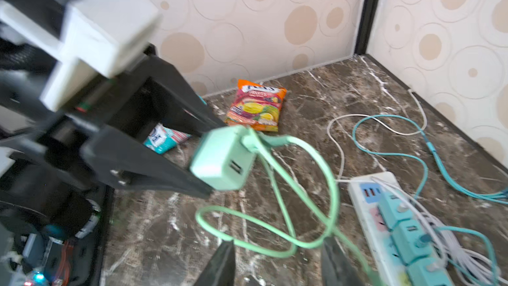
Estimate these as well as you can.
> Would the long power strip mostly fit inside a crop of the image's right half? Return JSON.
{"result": "yes"}
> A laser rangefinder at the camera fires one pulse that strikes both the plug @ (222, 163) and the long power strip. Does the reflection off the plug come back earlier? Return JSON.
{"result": "yes"}
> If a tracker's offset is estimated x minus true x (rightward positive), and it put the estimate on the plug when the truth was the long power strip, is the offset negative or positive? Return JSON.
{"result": "negative"}
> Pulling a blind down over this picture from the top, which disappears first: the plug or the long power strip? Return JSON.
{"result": "the plug"}
